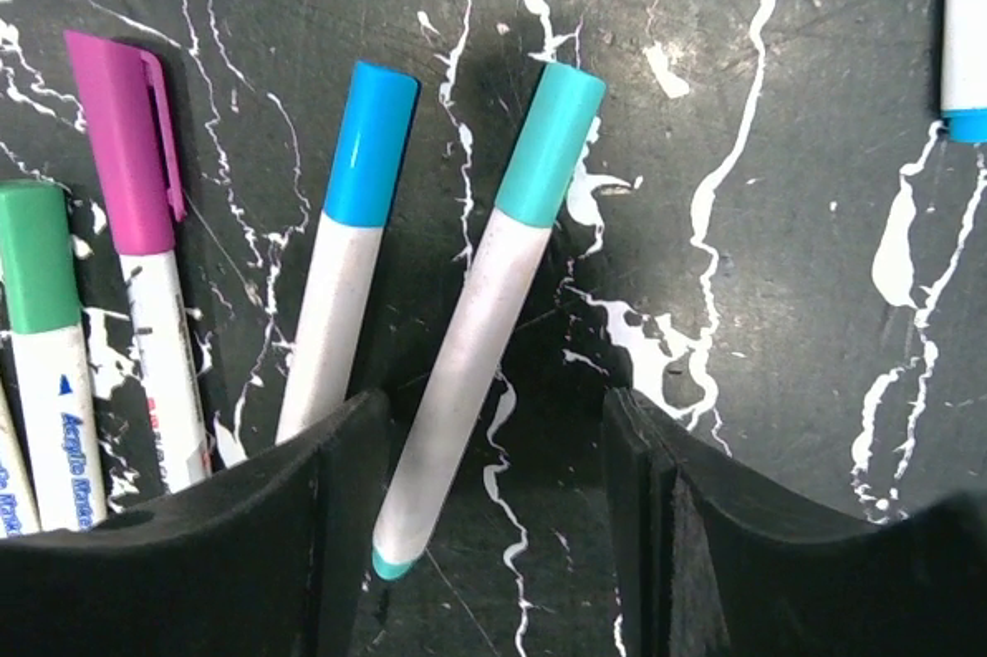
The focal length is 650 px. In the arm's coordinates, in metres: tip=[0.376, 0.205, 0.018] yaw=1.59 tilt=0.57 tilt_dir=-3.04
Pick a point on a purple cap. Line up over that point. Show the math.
Purple cap: at (120, 76)
Spot straight below the gripper: (496, 395)
Gap right in the image ≈ -0.069 m
Gap up in the image ≈ 0.069 m
Image right, in the arm's axes = (cos(yaw), sin(yaw)) = (cos(1.59), sin(1.59)) = (-0.019, 1.000)
Image up, in the arm's axes = (-sin(yaw), cos(yaw)) = (-1.000, -0.019)
Move = gap right × image right + gap up × image up = -0.069 × (-0.019, 1.000) + 0.069 × (-1.000, -0.019) = (-0.068, -0.070) m
New position = tip + move = (0.376, 0.205) + (-0.068, -0.070) = (0.308, 0.135) m
Distance to move = √((-0.068)² + (-0.070)²) = 0.098 m
Lined up to begin with (within 0.02 m)? 0.098 ≥ 0.02, so no
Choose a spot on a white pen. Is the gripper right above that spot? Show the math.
White pen: at (568, 96)
Spot straight below the gripper: (496, 395)
Gap right in the image ≈ 0.014 m
Gap up in the image ≈ 0.066 m
Image right, in the arm's axes = (cos(yaw), sin(yaw)) = (cos(1.59), sin(1.59)) = (-0.019, 1.000)
Image up, in the arm's axes = (-sin(yaw), cos(yaw)) = (-1.000, -0.019)
Move = gap right × image right + gap up × image up = 0.014 × (-0.019, 1.000) + 0.066 × (-1.000, -0.019) = (-0.066, 0.013) m
New position = tip + move = (0.376, 0.205) + (-0.066, 0.013) = (0.310, 0.218) m
Distance to move = √((-0.066)² + 0.013²) = 0.067 m
Lined up (within 0.02 m)? 0.067 ≥ 0.02, so no
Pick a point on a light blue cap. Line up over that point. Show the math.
Light blue cap: at (972, 126)
Spot straight below the gripper: (496, 395)
Gap right in the image ≈ 0.093 m
Gap up in the image ≈ 0.062 m
Image right, in the arm's axes = (cos(yaw), sin(yaw)) = (cos(1.59), sin(1.59)) = (-0.019, 1.000)
Image up, in the arm's axes = (-sin(yaw), cos(yaw)) = (-1.000, -0.019)
Move = gap right × image right + gap up × image up = 0.093 × (-0.019, 1.000) + 0.062 × (-1.000, -0.019) = (-0.064, 0.092) m
New position = tip + move = (0.376, 0.205) + (-0.064, 0.092) = (0.312, 0.297) m
Distance to move = √((-0.064)² + 0.092²) = 0.112 m
Lined up to begin with (within 0.02 m)? 0.112 ≥ 0.02, so no
